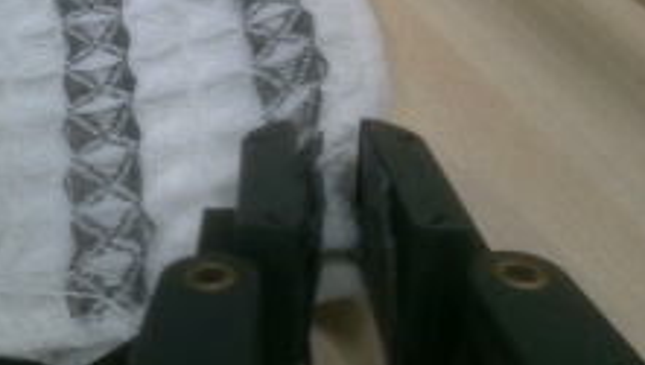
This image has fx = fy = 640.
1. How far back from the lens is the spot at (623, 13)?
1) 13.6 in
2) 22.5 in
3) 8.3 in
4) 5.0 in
4) 5.0 in
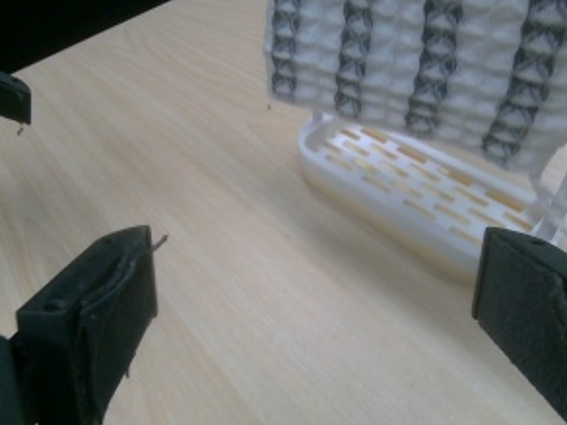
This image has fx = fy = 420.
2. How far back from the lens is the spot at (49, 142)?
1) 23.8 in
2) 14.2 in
2) 14.2 in
